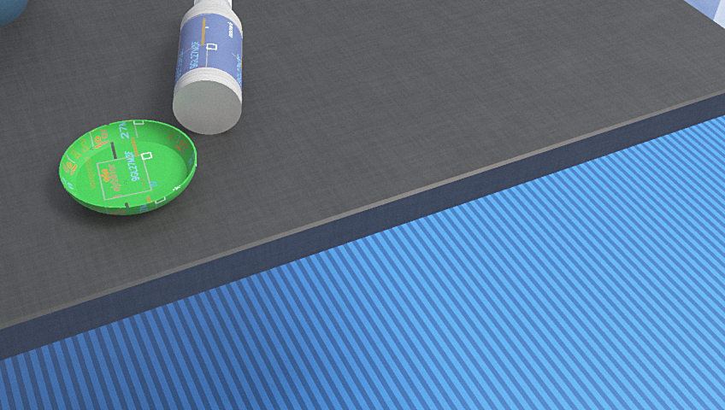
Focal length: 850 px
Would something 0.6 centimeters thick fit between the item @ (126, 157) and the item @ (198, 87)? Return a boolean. true
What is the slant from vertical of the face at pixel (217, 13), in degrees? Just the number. 73
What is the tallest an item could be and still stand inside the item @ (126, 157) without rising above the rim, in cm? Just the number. 1.3
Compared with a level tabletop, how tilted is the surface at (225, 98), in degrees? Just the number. 90
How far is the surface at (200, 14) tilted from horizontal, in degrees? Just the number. 14
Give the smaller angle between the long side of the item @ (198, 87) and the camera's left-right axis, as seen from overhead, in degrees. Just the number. 84
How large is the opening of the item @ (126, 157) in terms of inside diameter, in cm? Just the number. 8.6
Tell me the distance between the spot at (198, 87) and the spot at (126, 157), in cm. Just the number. 6.9
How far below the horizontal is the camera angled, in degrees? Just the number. 44
